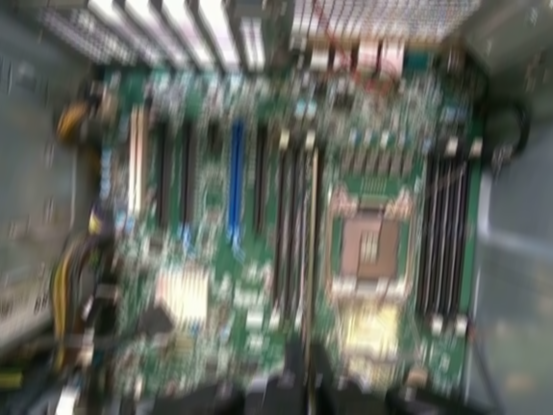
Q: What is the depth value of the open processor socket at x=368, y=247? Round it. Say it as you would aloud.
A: thirty-three centimetres
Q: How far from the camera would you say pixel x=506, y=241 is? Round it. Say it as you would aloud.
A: twenty-nine centimetres
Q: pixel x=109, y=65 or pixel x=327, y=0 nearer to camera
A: pixel x=327, y=0
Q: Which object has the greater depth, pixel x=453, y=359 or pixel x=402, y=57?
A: pixel x=453, y=359
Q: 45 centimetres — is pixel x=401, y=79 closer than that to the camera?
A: yes
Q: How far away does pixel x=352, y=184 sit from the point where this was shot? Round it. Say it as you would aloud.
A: thirty-three centimetres
